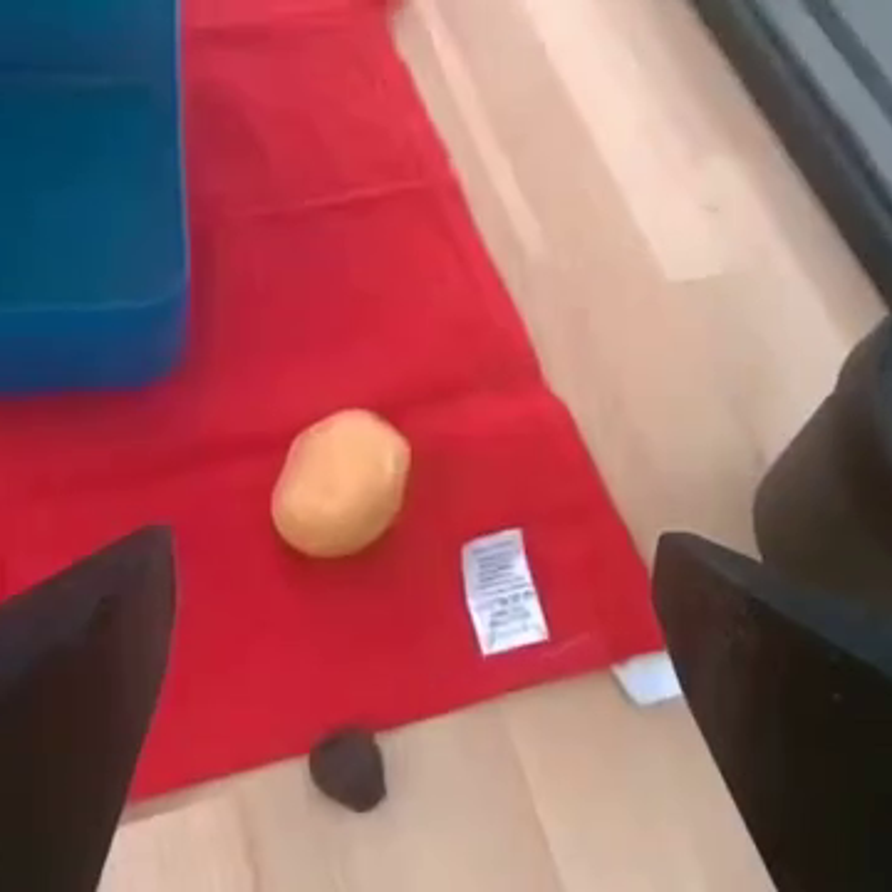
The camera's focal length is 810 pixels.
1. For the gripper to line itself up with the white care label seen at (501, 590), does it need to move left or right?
right
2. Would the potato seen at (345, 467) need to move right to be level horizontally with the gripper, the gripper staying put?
yes
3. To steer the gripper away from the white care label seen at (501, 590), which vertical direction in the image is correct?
up
